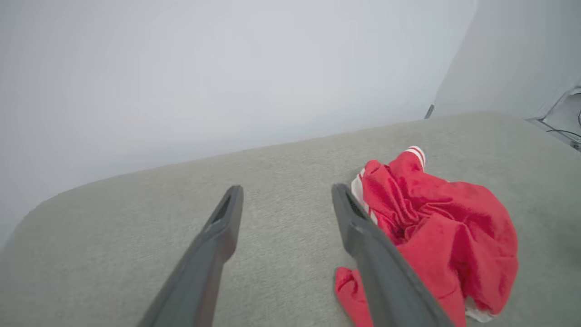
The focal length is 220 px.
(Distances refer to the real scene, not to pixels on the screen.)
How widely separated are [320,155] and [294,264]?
0.676 feet

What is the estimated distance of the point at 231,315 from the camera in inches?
8.68

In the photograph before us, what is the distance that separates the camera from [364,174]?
29.9cm

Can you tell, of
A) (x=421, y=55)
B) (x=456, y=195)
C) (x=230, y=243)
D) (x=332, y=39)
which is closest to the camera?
(x=230, y=243)

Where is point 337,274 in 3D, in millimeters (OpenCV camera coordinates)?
(53, 129, 246)

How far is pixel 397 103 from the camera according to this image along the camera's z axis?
64.8 cm

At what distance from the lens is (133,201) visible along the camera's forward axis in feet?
1.077

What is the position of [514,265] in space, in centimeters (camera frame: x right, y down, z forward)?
(21.3, 10.2, 19.9)

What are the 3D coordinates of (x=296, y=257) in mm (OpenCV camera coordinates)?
(9, 118, 263)

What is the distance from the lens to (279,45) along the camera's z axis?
1.447ft

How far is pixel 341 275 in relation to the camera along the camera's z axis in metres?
0.244

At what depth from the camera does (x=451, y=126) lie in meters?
0.507

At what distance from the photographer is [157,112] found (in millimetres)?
446

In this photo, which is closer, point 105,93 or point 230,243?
point 230,243

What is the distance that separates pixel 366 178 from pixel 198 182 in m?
0.254

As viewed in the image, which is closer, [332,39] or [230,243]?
[230,243]

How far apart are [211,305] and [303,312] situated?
19.9 centimetres

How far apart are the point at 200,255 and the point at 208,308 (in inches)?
0.58

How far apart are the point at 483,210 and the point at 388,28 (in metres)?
0.440

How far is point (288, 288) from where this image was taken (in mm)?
239

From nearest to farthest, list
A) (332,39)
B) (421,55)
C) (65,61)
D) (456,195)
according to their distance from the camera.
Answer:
1. (456,195)
2. (65,61)
3. (332,39)
4. (421,55)

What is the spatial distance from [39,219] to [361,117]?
69.4 centimetres

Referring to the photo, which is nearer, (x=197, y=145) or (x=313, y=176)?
(x=313, y=176)
